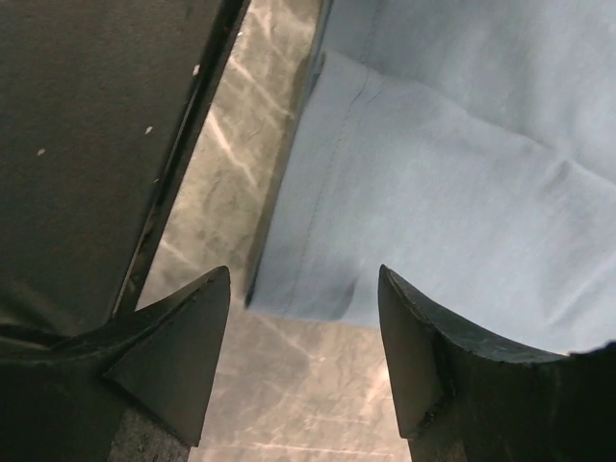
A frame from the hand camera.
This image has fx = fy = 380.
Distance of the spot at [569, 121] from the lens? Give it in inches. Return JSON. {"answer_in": 6.9}
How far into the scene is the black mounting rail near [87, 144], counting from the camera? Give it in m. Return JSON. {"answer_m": 0.132}
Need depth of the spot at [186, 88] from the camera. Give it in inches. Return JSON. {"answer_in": 5.3}
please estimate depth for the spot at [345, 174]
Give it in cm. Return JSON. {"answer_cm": 15.8}
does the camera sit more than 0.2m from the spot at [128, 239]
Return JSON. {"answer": false}
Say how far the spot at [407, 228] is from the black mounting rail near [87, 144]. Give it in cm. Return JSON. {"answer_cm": 13.3}
